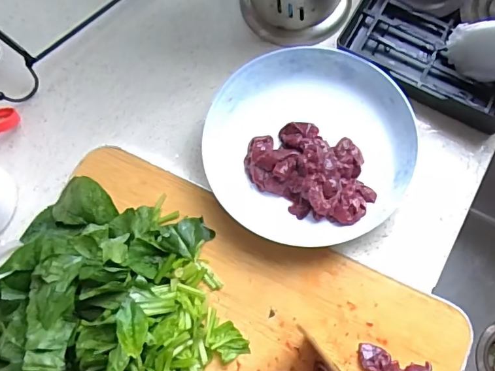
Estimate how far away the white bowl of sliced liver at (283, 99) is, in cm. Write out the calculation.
Edge pixels: (201, 147), (417, 147)
Actual size ≈ 20.5 cm
Size in the image = 417 - 201 = 216 px
Focal length ≈ 430 px
Depth = focal length × actual size / size in the image = 430 × 20.5 / 216 = 40.8 cm
